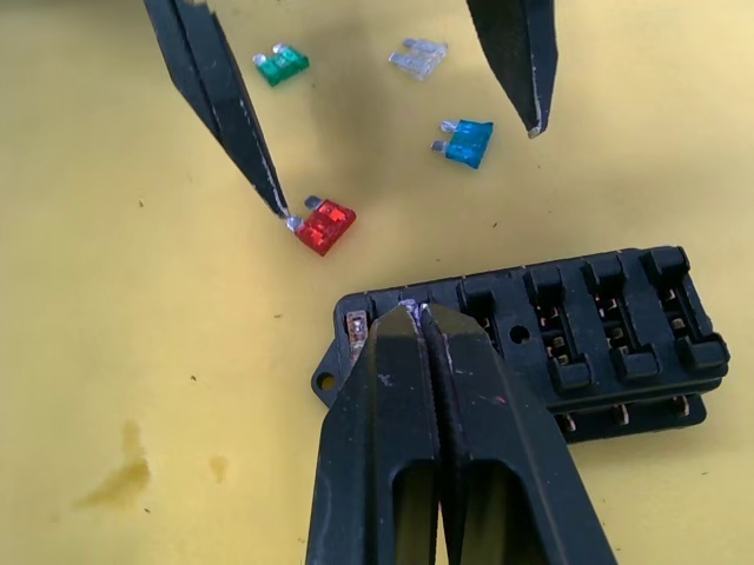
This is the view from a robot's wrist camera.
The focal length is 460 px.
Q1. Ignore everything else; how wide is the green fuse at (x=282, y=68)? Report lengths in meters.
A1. 0.018

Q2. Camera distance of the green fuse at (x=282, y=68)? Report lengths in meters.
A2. 0.183

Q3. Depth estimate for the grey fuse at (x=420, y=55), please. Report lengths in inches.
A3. 7.4

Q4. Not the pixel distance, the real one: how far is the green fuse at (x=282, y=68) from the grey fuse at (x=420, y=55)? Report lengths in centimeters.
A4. 5.7

